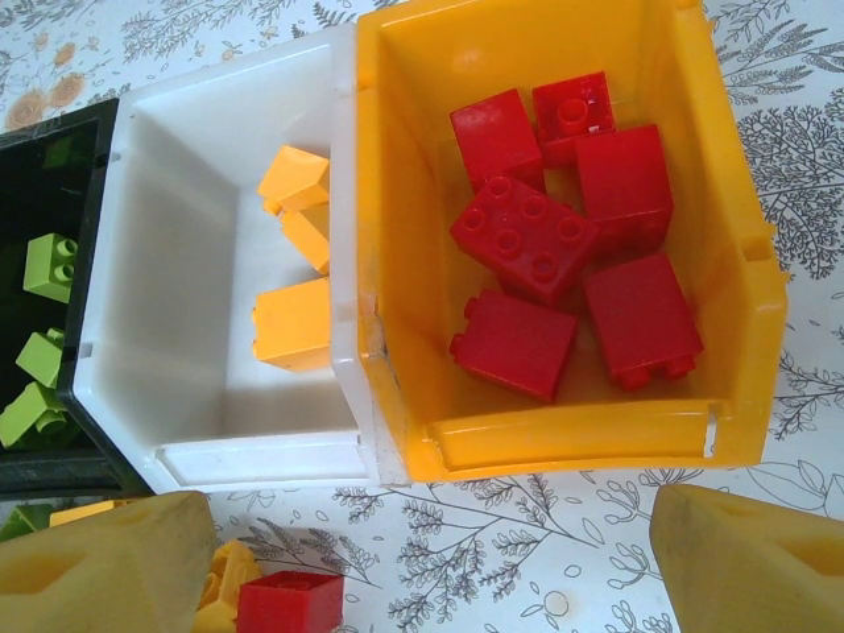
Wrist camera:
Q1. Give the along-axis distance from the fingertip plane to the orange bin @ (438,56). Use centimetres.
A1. about 16.7 centimetres

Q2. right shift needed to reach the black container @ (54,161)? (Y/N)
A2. N

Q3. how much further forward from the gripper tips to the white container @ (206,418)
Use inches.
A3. about 5.4 inches

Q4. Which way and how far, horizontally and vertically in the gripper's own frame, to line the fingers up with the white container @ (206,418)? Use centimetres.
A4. left: 10.8 centimetres; down: 8.0 centimetres

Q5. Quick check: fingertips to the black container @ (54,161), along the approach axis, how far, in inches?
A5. about 8.2 inches

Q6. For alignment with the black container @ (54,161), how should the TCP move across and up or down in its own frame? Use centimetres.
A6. left: 19.5 centimetres; up: 3.2 centimetres

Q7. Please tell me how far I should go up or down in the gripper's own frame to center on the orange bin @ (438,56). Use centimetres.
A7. up: 8.0 centimetres

